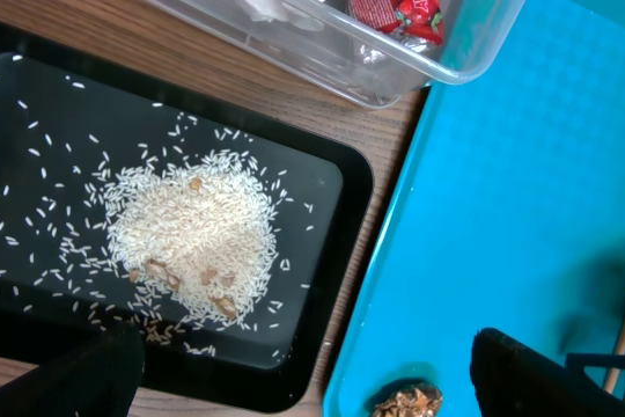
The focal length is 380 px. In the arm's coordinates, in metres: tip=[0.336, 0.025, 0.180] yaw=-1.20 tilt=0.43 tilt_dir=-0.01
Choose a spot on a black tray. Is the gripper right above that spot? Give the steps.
Black tray: pixel (7, 104)
Going straight down, the gripper lands at: (266, 240)
Error right in the image ≈ -0.169 m
Error up in the image ≈ 0.090 m
Image right, in the arm's axes = (cos(yaw), sin(yaw)) = (cos(-1.20), sin(-1.20)) = (0.362, -0.932)
Image up, in the arm's axes = (-sin(yaw), cos(yaw)) = (0.932, 0.362)
Move = error right × image right + error up × image up = -0.169 × (0.362, -0.932) + 0.090 × (0.932, 0.362) = (0.023, 0.190) m
New position = tip + move = (0.336, 0.025) + (0.023, 0.190) = (0.359, 0.215) m
Distance to move = √(0.023² + 0.190²) = 0.191 m
Lined up (within 0.02 m)? 0.191 ≥ 0.02, so no
